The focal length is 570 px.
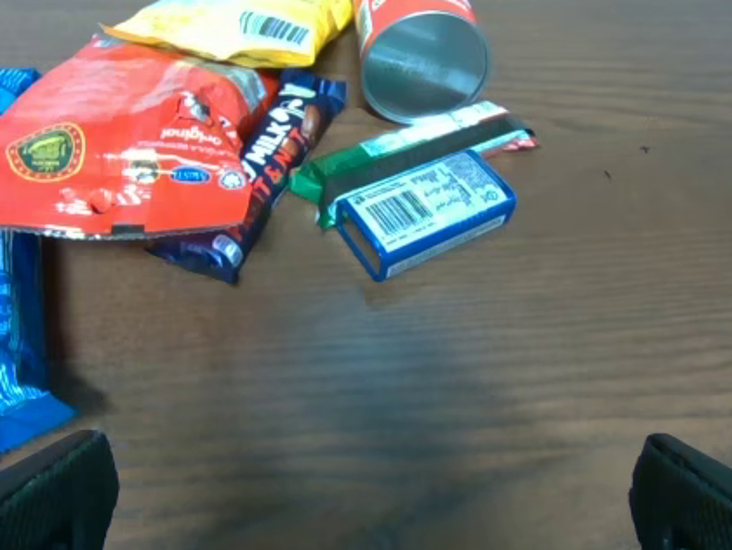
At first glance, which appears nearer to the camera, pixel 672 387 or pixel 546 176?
pixel 672 387

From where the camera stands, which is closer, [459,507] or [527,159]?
[459,507]

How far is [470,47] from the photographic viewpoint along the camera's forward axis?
0.282 m

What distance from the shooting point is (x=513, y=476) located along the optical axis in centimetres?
20.9

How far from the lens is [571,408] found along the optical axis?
22.7cm

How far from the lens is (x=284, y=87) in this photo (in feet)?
0.983

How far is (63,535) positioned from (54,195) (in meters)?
0.157

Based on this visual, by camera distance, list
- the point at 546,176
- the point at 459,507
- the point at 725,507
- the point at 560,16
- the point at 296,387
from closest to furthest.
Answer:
1. the point at 725,507
2. the point at 459,507
3. the point at 296,387
4. the point at 546,176
5. the point at 560,16

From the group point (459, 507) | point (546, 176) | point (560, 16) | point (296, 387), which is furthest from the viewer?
point (560, 16)

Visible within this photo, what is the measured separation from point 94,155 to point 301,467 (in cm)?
14.1

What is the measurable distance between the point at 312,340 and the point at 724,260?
0.690 ft

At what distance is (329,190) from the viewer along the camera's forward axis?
0.849ft

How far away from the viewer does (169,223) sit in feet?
0.700

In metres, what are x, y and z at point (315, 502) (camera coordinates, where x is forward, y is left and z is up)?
(0.198, 0.018, -0.079)

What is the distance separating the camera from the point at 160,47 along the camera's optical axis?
28.2cm

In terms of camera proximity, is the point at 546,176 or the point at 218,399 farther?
the point at 546,176

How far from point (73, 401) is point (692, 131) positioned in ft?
1.185

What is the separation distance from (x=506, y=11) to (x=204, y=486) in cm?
37.3

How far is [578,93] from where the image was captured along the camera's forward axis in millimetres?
353

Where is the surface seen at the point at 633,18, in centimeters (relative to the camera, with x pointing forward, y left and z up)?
(41.7, -20.2, 19.3)

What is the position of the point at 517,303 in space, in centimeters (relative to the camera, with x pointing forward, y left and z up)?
(25.5, -6.8, -1.3)

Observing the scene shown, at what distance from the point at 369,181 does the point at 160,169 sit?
0.093 metres

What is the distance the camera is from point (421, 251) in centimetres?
24.9
